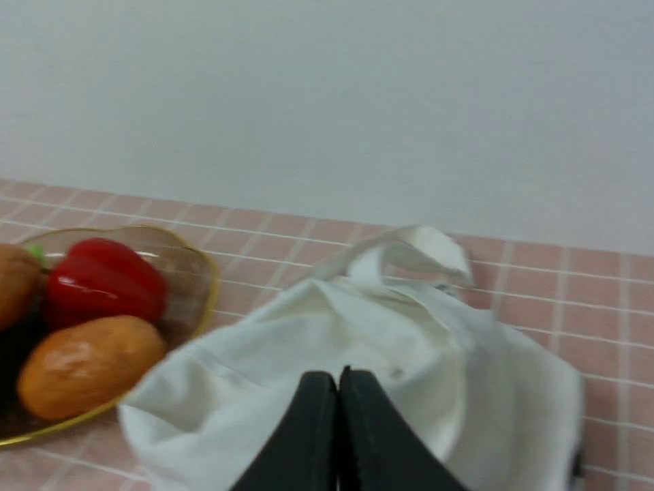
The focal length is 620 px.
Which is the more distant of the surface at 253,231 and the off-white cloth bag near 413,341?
the surface at 253,231
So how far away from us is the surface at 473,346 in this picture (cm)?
33.6 centimeters
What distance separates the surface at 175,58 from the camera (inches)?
21.3 inches
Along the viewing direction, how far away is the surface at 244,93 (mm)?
544 millimeters
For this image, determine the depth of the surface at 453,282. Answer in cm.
48.4 centimeters
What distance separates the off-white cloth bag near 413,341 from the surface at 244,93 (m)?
0.291 meters
